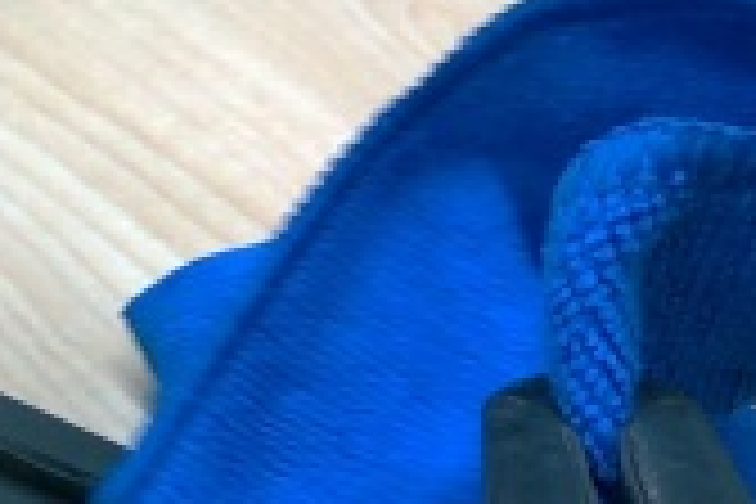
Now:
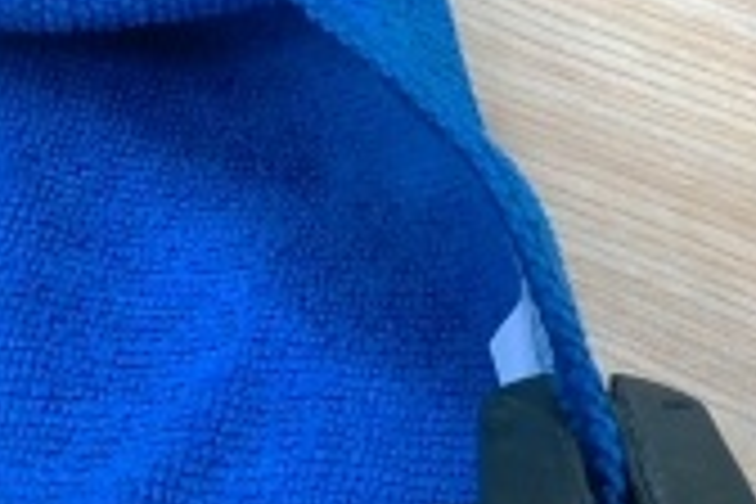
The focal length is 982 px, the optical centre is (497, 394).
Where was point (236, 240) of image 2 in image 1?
out of view
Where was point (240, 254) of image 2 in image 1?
out of view
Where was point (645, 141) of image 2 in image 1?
out of view
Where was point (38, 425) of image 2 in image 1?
out of view
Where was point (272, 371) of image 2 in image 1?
out of view
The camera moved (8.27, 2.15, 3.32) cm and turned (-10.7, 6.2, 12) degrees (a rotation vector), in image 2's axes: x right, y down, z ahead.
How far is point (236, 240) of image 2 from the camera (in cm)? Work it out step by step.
Same point in image 1: out of view, so can't triangulate
Estimated depth ≈ 13.3 cm
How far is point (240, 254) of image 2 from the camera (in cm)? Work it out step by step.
Same point in image 1: out of view, so can't triangulate
Estimated depth ≈ 13.1 cm
